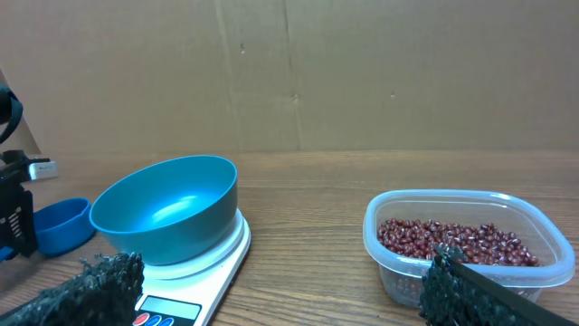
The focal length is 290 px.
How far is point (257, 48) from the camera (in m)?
0.58
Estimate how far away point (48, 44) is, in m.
0.71
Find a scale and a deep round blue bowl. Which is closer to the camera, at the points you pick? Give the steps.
Scale: pixel (185, 286), depth ≈ 30.8 cm
Deep round blue bowl: pixel (164, 213), depth ≈ 40.4 cm
Depths: 30.8 < 40.4
Answer: scale
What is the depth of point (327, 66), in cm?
56.7
